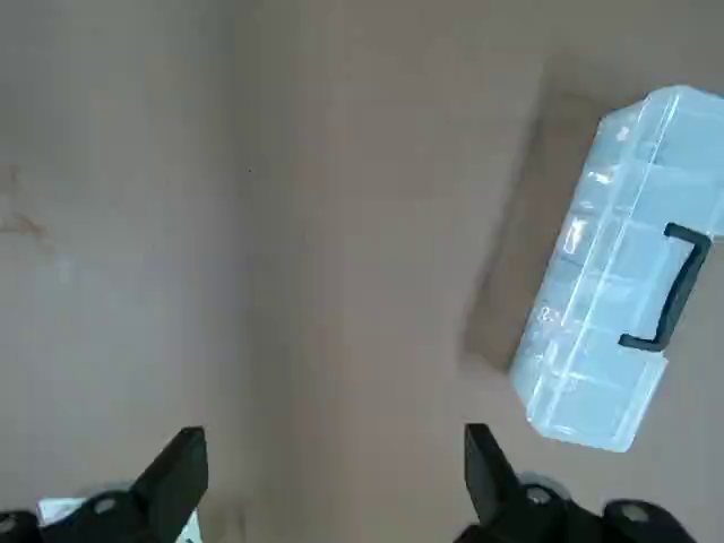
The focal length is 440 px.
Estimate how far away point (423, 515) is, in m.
0.620
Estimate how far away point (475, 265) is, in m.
0.540
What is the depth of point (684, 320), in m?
0.551
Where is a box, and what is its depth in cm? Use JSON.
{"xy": [626, 266], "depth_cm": 46.0}
